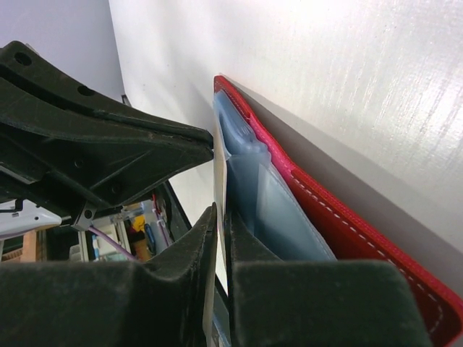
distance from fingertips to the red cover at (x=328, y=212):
6.8 centimetres.
